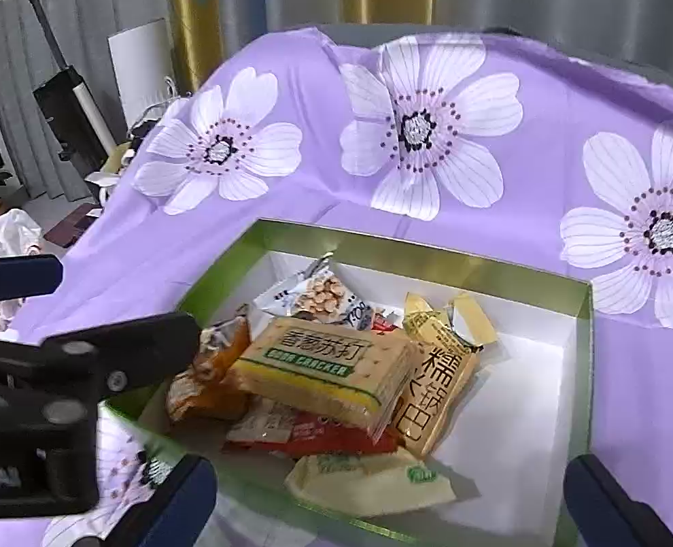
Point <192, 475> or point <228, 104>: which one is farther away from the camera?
point <228, 104>
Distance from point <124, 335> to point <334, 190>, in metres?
0.476
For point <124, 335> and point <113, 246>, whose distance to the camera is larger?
point <113, 246>
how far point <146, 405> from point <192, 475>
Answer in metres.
0.193
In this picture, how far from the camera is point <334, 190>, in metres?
0.551
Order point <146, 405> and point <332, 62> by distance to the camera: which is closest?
point <146, 405>
